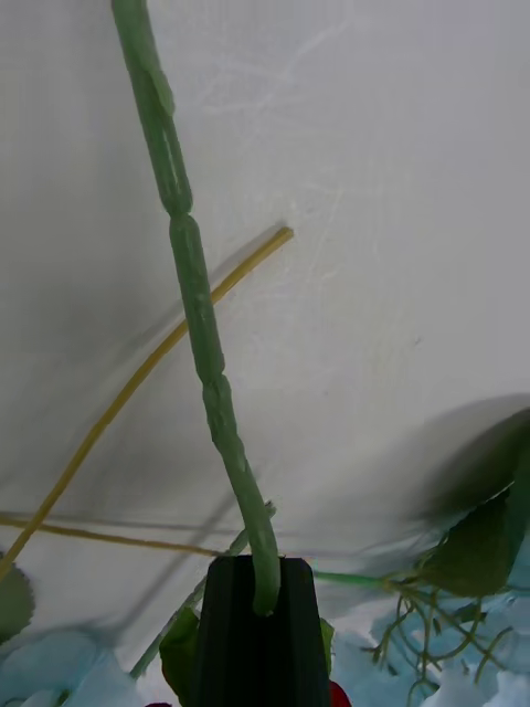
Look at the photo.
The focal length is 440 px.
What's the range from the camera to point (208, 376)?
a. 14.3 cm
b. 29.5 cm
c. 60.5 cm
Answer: a. 14.3 cm
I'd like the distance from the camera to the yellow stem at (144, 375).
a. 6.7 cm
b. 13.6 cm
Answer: b. 13.6 cm
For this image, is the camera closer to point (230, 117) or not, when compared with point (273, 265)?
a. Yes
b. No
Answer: a. Yes
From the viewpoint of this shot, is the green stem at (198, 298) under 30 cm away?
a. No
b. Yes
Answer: b. Yes
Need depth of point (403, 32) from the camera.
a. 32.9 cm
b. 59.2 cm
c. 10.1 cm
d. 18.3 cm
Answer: c. 10.1 cm
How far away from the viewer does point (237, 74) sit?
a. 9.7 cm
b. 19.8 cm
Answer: a. 9.7 cm
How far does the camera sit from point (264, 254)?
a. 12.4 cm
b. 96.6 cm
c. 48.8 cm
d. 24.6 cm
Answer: a. 12.4 cm
